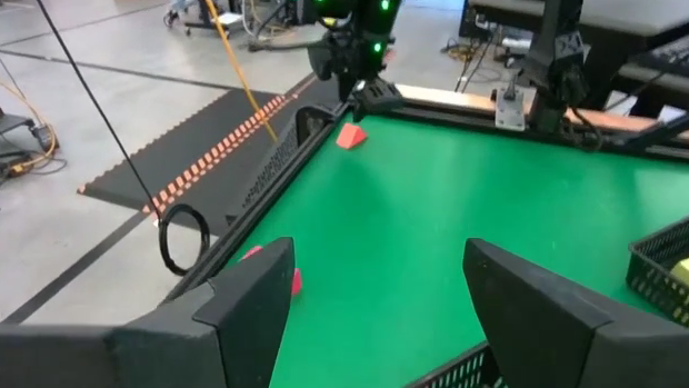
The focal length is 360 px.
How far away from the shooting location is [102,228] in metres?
1.687

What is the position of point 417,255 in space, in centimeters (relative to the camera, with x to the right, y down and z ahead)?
(8.7, 7.3, 43.1)

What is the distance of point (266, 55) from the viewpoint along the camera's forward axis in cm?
364.5

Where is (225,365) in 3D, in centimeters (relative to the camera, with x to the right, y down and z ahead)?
(-2.1, 3.0, 6.2)

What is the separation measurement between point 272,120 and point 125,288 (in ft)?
4.804

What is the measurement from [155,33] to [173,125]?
2.436m

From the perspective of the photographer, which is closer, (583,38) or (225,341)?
(225,341)

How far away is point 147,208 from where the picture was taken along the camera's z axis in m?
1.800

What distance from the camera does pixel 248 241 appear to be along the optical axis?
0.450m

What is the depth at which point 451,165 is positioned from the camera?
58.1cm

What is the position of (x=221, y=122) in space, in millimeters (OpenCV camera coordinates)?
(-846, -490, 2482)

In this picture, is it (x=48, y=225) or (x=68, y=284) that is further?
(x=48, y=225)

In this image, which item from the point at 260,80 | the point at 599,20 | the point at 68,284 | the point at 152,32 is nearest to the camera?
the point at 599,20

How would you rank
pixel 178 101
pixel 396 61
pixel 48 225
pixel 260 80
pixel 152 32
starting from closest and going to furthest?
pixel 48 225 → pixel 178 101 → pixel 260 80 → pixel 396 61 → pixel 152 32

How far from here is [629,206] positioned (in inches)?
19.54

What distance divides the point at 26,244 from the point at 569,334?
84.75 inches

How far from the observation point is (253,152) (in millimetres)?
2175

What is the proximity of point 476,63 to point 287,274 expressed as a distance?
3.756 m

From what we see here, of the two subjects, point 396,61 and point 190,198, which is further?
point 396,61

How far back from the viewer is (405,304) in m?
0.378

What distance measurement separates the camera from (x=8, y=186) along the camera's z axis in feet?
6.402

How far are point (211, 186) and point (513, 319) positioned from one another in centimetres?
198.2

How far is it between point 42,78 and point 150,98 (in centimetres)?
118.1
